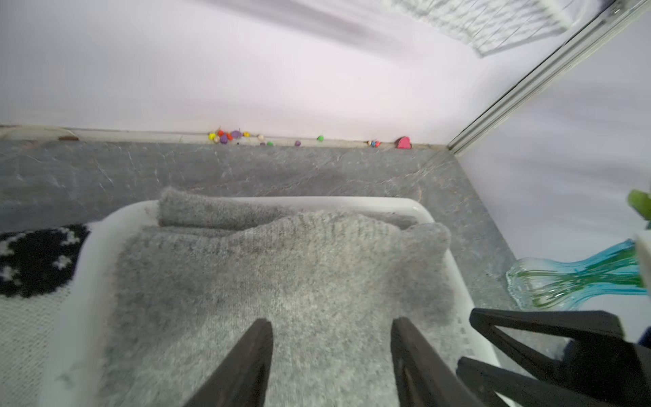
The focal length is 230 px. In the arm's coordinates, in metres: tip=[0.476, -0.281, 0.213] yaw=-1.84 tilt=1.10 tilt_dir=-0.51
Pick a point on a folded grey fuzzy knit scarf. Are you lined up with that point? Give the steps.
Folded grey fuzzy knit scarf: at (281, 281)
Spot straight below the gripper: (273, 342)
Gap right in the image ≈ 0.000 m
Gap up in the image ≈ 0.038 m
Image right, in the arm's axes = (cos(yaw), sin(yaw)) = (cos(-1.84), sin(-1.84)) = (-0.266, -0.964)
Image up, in the arm's axes = (-sin(yaw), cos(yaw)) = (0.964, -0.266)
Move = gap right × image right + gap up × image up = 0.000 × (-0.266, -0.964) + 0.038 × (0.964, -0.266) = (0.037, -0.010) m
Goal = tip + move = (0.476, -0.281) + (0.037, -0.010) = (0.513, -0.291) m
Length of the move = √(0.037² + (-0.010)²) = 0.038 m
Lined up (within 0.02 m)? 0.038 ≥ 0.02, so no
